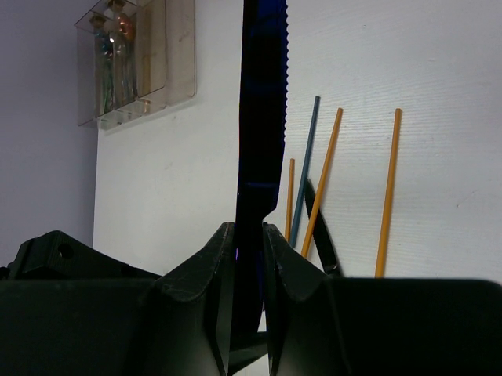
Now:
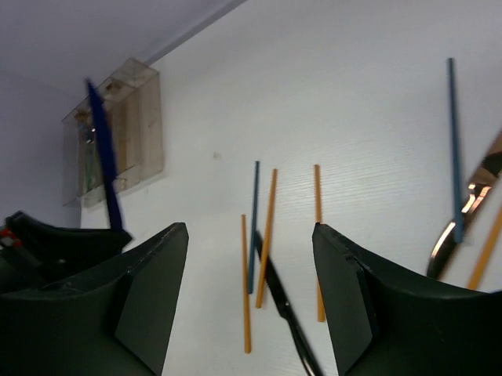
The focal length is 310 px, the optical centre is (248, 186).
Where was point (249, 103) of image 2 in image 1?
[315, 20]
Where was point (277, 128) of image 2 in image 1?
[349, 56]
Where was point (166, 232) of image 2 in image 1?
on the gripper
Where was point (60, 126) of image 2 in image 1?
[73, 31]
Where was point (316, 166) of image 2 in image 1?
[398, 110]
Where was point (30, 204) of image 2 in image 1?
[43, 121]
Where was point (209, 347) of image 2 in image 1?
hidden
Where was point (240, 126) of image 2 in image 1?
[299, 49]
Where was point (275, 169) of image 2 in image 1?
[341, 109]
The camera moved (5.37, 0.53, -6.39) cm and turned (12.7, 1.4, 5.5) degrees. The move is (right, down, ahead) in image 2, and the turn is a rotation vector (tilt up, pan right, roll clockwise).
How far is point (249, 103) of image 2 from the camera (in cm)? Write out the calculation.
Match in image 1: (315, 20)
Lens distortion: small
With the camera's turn undone = (315, 20) rotated by (-12.7, -1.4, -5.5) degrees = (290, 96)
Parallax in x = 290 - 249 = 41 px
Pixels from centre = 290 - 248 = 42 px
Depth = (focal length * move right - pixels from centre * move ahead) / parallax = (310 * 5.37 - 42 * (-6.39)) / 41 = (1664.7 - (-268.38)) / 41 = 1933.08 / 41 = 47.1 cm
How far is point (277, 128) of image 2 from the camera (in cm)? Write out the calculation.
Match in image 1: (349, 56)
Lens distortion: small
With the camera's turn undone = (349, 56) rotated by (-12.7, -1.4, -5.5) degrees = (326, 124)
Parallax in x = 326 - 277 = 49 px
Pixels from centre = 326 - 248 = 78 px
Depth = (focal length * move right - pixels from centre * move ahead) / parallax = (310 * 5.37 - 78 * (-6.39)) / 49 = (1664.7 - (-498.42)) / 49 = 2163.12 / 49 = 44.1 cm
